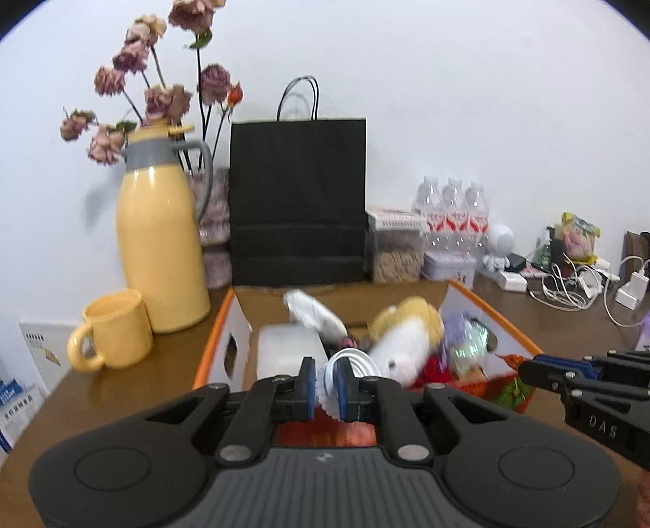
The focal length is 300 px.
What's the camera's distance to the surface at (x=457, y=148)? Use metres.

0.608

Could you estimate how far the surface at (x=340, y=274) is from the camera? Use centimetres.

58.1

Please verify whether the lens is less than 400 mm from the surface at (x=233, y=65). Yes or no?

no

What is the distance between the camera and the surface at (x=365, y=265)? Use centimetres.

62.2

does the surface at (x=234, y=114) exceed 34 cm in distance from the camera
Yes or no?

yes

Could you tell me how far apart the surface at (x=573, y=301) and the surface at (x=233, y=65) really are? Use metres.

0.940

